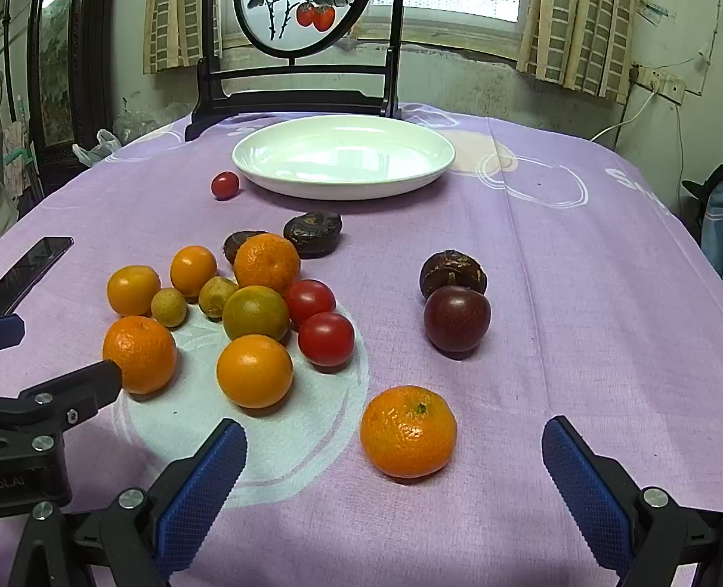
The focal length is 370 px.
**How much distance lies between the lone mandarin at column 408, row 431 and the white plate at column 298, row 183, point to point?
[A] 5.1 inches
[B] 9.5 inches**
B

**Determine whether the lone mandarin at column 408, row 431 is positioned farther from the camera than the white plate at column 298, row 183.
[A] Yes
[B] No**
B

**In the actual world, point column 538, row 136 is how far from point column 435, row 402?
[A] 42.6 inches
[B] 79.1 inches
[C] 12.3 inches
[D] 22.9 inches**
D

